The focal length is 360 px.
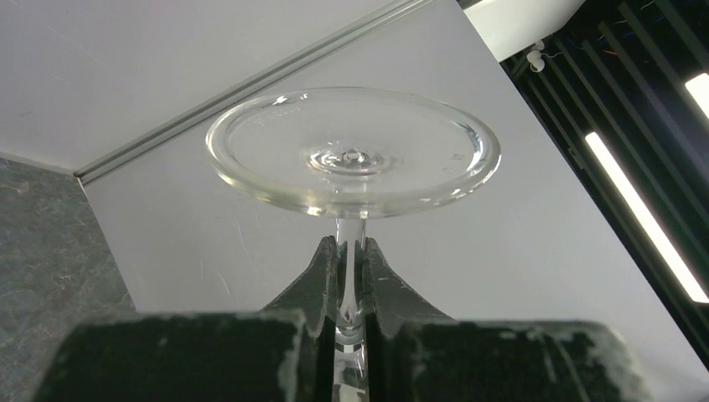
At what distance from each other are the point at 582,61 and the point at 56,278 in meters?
2.42

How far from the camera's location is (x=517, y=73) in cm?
246.2

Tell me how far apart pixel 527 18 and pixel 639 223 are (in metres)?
1.50

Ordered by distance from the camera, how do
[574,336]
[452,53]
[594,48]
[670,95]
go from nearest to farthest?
[574,336]
[452,53]
[670,95]
[594,48]

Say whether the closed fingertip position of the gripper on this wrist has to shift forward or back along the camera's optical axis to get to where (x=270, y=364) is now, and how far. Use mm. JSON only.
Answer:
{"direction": "back", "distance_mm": 118}

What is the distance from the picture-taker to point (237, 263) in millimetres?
764

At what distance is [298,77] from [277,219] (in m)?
0.32

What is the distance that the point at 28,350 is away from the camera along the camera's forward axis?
48.3 centimetres

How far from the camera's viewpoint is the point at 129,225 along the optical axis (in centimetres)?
78.2

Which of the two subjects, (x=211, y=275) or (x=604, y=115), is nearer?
(x=211, y=275)

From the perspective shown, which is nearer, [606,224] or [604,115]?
[606,224]

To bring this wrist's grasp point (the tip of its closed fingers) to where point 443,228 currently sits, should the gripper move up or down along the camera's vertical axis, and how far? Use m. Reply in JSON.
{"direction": "down", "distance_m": 0.035}

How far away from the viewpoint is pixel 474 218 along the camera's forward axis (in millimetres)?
751

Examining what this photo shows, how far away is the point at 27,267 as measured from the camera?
54.2 centimetres

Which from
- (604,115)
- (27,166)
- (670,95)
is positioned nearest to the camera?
(27,166)

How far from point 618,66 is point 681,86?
1.129 ft

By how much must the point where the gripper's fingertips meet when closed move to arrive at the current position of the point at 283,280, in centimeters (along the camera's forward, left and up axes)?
(60.7, 16.0, -14.4)

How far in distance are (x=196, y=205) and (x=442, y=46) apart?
2.134 ft

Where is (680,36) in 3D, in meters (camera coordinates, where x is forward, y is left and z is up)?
(1.546, -1.385, 0.715)

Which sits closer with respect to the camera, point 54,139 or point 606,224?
point 54,139

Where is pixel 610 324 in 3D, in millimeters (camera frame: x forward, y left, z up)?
(706, -495, -241)

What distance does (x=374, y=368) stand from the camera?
0.05 meters

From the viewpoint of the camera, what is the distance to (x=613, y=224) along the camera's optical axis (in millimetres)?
2369

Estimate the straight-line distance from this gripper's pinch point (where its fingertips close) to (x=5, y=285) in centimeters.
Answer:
60.9

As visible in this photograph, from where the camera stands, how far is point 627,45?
5.749 ft

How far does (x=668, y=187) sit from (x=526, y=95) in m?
1.00

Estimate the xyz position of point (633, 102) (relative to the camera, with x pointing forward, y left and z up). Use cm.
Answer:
(185.9, -142.2, 51.8)
